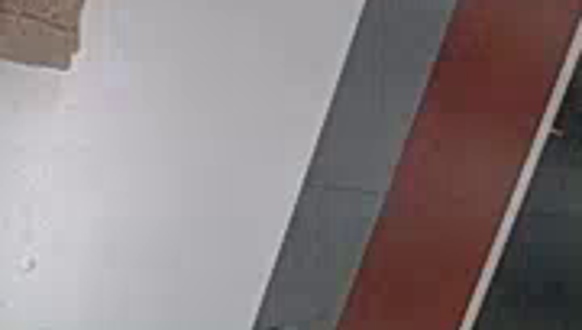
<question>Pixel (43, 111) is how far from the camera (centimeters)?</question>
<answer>26.0</answer>
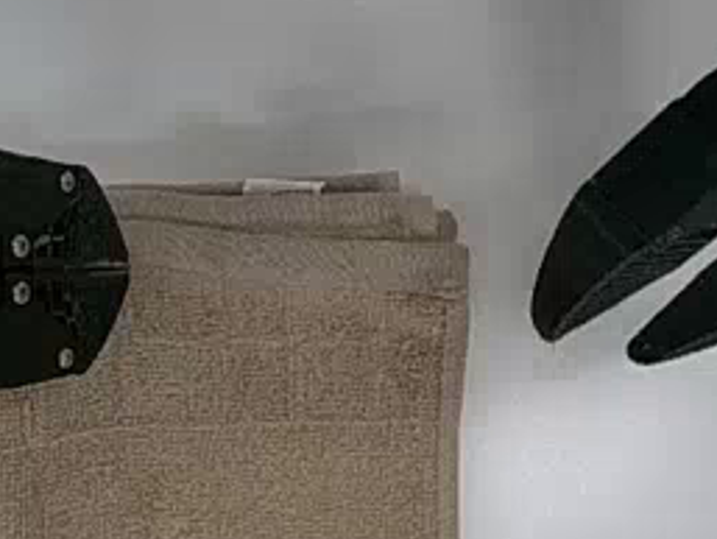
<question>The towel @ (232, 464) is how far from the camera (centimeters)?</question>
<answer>22.7</answer>
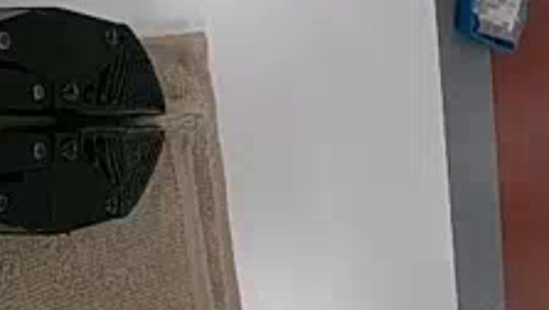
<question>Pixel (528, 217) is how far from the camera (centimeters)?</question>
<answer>219.8</answer>
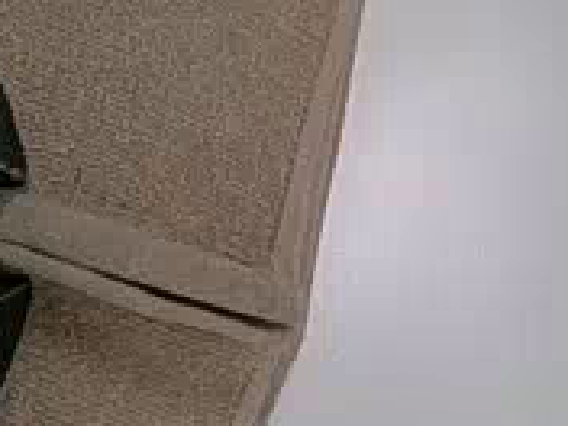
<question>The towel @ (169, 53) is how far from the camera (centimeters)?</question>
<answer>23.6</answer>
